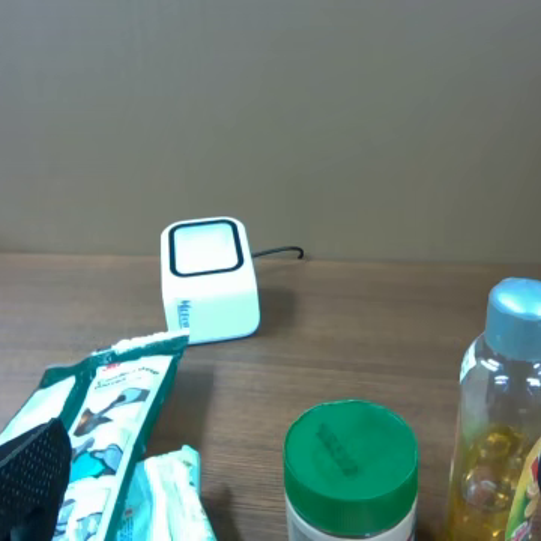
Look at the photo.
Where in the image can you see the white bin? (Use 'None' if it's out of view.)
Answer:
None
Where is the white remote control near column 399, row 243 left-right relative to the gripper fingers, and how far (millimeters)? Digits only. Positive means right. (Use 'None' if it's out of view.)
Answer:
None
At which pixel can you see the oil bottle, and how far away, in millimeters? (Use 'None' if it's out of view.)
Answer:
column 508, row 406, 201 mm
Give a pixel on the green-lidded jar, and its distance along the optical axis in millimeters. (Use 'None' if it's out of view.)
Answer:
column 350, row 457, 225 mm
Sideways, where's the white barcode scanner near column 208, row 278 compared to the fingertips (millimeters)? Digits only. Use signs: + is right. (Use 'None' if it's out of view.)
Answer:
-94
